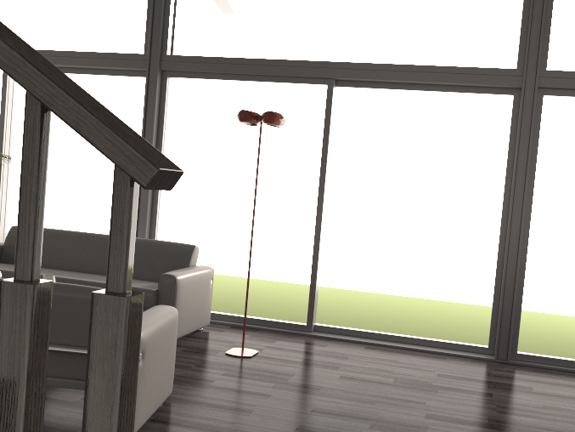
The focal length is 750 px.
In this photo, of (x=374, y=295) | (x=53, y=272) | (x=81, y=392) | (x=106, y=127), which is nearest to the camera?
(x=106, y=127)

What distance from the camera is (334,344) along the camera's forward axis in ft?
20.4

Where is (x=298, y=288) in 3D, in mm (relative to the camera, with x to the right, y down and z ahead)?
(139, 920, 9510)

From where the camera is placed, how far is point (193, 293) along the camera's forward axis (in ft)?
19.5

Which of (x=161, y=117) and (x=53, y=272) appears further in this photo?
(x=161, y=117)

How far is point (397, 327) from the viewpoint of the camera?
286 inches

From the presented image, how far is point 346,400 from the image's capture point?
4.58 m

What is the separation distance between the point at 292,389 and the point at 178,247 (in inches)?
81.5

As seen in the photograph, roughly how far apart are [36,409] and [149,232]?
20.1 ft

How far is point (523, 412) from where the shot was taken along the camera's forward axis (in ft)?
15.2

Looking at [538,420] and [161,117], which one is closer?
[538,420]

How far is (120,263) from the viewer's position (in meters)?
0.81

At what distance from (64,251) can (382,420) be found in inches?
138

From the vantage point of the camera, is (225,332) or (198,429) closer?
(198,429)

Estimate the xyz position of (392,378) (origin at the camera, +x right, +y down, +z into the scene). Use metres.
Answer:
(0.74, 1.13, 5.24)

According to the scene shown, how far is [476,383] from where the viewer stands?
5.30 metres

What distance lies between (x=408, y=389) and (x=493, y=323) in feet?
5.22

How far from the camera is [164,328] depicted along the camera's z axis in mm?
3916

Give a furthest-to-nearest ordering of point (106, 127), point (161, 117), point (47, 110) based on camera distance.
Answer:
point (161, 117)
point (47, 110)
point (106, 127)

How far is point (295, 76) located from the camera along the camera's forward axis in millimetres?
6558

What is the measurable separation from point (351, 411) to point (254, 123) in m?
2.34

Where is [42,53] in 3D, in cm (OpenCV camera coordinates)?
(-231, -153, 713)

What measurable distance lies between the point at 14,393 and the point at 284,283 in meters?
9.09
